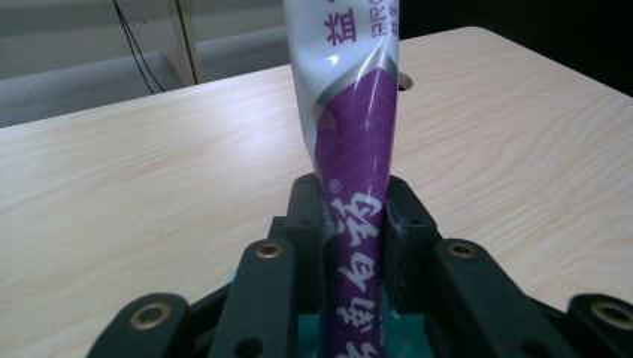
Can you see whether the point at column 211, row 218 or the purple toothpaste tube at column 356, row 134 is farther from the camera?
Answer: The point at column 211, row 218 lies farther out.
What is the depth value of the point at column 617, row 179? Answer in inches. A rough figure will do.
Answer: Roughly 11 in.
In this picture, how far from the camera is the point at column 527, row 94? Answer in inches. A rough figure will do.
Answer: Roughly 15 in.
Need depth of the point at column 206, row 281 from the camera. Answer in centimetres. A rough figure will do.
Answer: About 20 cm from the camera.
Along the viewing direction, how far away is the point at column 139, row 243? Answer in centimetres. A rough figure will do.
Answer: 22 cm.
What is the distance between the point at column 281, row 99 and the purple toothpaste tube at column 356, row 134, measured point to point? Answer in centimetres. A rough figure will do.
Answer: About 27 cm apart.
